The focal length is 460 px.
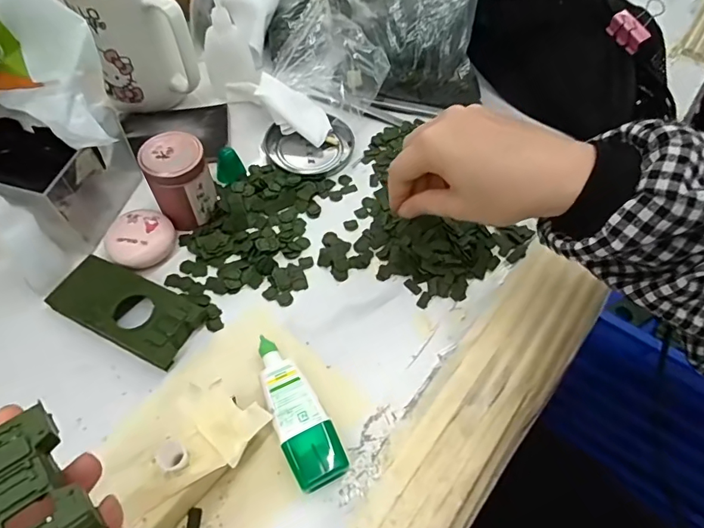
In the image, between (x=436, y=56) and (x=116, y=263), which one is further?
(x=436, y=56)

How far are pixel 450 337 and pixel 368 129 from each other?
0.710ft

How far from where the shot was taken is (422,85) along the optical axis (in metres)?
0.44

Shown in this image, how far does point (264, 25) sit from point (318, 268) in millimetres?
275

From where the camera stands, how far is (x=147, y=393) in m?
0.30

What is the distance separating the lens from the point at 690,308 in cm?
26.2

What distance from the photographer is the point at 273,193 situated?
38.1cm

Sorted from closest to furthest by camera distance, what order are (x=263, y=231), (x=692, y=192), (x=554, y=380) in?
(x=692, y=192), (x=554, y=380), (x=263, y=231)

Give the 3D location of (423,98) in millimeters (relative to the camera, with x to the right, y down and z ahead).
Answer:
(69, -161, 448)

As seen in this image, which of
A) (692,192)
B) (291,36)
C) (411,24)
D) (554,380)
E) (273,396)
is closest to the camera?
(692,192)

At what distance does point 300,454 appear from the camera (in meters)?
0.26

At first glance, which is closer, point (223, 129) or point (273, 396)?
point (273, 396)

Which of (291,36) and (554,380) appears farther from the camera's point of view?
(291,36)

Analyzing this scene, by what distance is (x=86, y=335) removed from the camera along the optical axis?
31.6 centimetres

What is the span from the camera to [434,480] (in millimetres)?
278

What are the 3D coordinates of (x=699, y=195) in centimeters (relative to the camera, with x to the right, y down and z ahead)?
(16.7, -3.3, 22.3)

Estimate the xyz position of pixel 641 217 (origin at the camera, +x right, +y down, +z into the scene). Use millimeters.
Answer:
(145, -23, 232)

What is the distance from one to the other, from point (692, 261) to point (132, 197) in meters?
0.39

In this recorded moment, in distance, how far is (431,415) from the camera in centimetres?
29.7

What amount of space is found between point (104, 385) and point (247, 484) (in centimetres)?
11.5

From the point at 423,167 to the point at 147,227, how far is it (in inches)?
8.04

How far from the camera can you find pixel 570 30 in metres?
0.40

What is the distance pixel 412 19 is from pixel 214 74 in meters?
0.19
